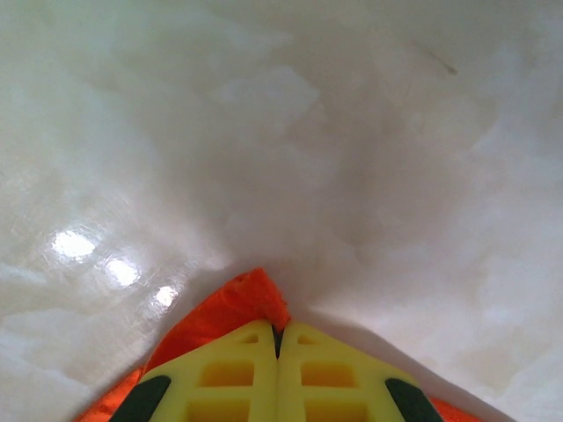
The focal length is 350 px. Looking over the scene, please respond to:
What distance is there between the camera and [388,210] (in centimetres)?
8.9

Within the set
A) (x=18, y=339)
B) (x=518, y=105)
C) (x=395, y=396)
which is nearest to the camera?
(x=395, y=396)

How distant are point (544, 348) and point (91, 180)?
0.454ft

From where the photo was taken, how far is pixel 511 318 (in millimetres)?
100

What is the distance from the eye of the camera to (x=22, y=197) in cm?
9.0

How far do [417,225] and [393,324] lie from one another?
3.2cm

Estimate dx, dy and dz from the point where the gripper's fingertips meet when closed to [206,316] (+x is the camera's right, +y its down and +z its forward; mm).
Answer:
(-20, -5, 4)

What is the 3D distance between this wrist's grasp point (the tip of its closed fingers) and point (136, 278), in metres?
0.043

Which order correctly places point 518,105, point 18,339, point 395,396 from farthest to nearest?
point 18,339 → point 518,105 → point 395,396

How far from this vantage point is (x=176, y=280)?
0.098 m

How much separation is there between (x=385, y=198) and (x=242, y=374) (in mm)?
54

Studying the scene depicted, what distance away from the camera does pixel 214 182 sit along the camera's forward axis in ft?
0.285

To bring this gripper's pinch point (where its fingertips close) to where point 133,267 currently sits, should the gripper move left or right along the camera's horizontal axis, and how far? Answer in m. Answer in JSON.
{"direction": "left", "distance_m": 0.041}

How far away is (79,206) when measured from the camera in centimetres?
9.0

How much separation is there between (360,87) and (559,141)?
5.0 centimetres

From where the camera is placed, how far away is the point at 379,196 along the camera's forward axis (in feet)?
0.287

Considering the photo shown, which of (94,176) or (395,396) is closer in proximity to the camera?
(395,396)

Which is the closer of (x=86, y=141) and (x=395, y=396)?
(x=395, y=396)

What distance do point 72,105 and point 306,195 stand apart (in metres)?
0.060

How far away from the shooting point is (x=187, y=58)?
0.077m

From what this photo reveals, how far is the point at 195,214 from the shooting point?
9.0cm

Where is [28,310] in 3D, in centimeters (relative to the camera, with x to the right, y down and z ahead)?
(-7.4, 2.9, 10.3)

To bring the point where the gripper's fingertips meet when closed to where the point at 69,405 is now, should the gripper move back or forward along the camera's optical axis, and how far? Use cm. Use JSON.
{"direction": "forward", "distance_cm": 2.3}

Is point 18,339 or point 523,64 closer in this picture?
point 523,64

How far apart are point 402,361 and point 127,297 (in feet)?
0.281

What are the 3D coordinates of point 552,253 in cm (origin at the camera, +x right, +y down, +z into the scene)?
(7.5, 1.1, 9.2)

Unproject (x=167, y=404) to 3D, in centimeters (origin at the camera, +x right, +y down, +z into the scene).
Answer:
(-1.8, 3.1, 5.6)
